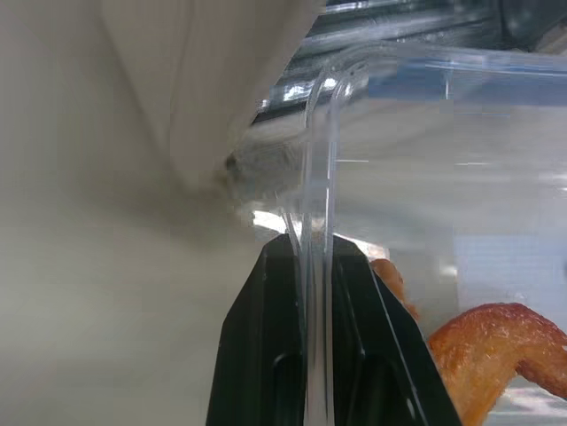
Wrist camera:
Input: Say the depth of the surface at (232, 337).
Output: 0.063 m.
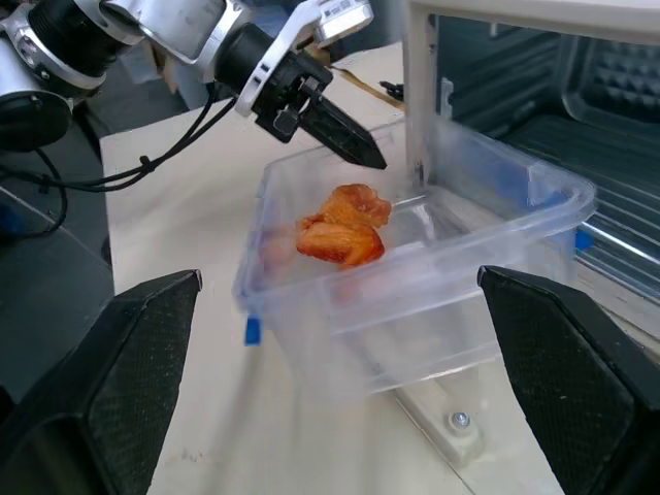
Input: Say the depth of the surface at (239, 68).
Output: 0.281 m.
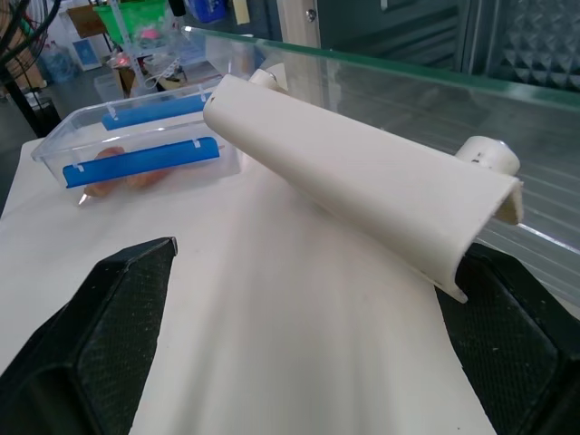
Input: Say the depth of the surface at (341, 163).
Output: 0.096 m.
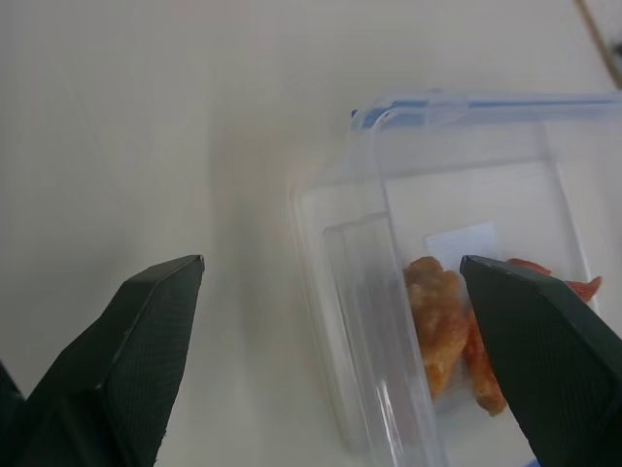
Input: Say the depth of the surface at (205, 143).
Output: 0.142 m.
